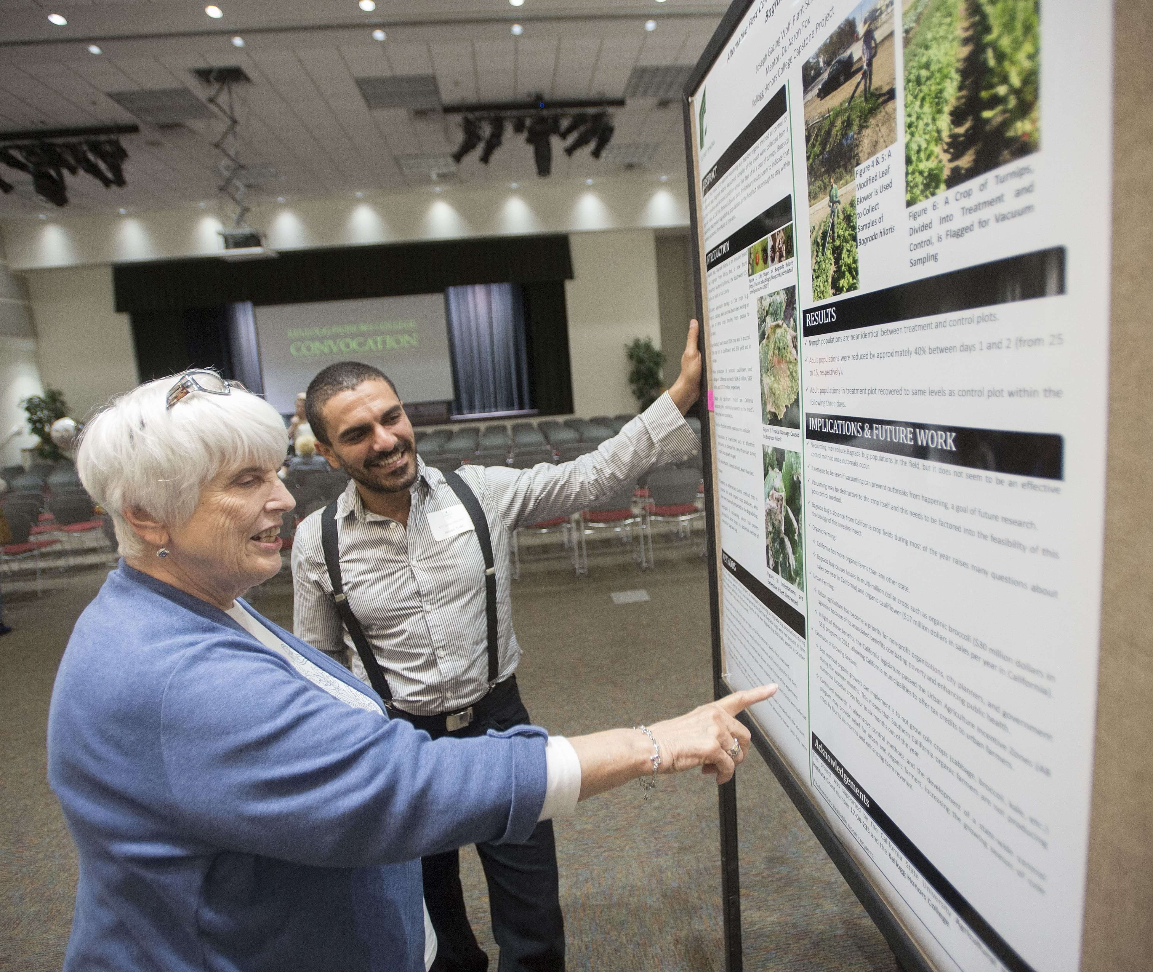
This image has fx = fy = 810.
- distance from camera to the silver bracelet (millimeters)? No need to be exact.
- 854 mm
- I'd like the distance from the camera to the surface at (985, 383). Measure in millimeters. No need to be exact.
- 587 mm
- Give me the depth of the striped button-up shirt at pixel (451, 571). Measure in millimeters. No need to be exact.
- 1276 mm
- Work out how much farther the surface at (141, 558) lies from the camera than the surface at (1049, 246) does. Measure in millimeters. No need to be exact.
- 323 mm
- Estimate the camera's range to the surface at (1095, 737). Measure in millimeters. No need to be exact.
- 537 mm
